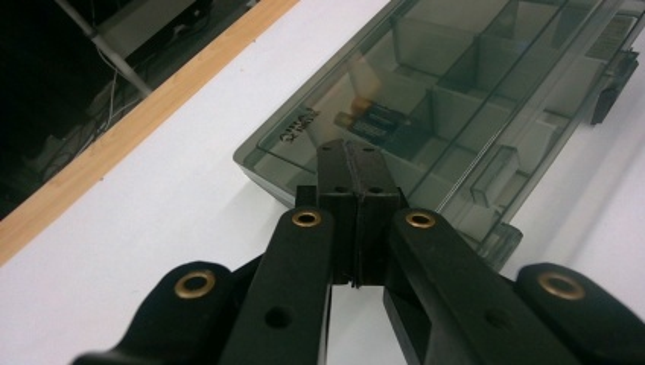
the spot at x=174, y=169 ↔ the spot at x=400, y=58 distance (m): 0.202
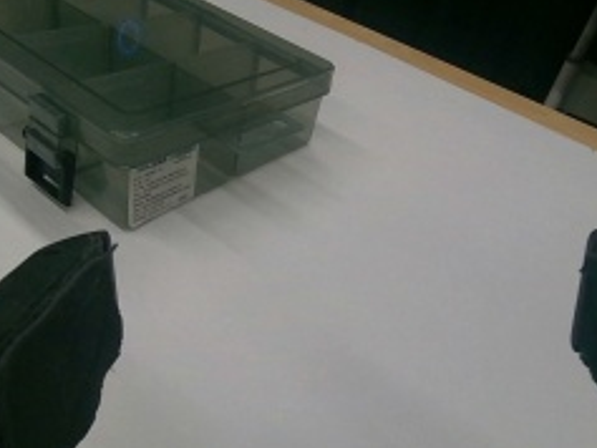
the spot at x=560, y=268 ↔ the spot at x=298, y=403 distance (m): 0.160
